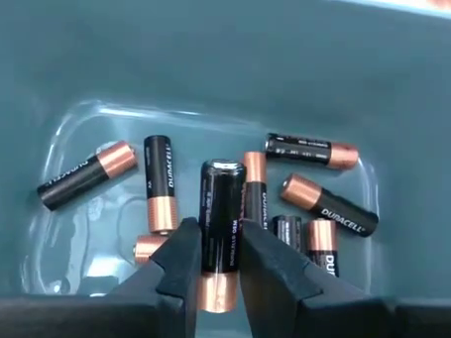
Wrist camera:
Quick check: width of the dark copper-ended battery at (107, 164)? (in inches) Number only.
0.5
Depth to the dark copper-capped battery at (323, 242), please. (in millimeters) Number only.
153
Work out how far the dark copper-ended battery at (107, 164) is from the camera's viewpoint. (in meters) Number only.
0.157
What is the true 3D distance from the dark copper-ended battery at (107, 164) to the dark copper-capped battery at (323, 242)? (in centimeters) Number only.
11.1
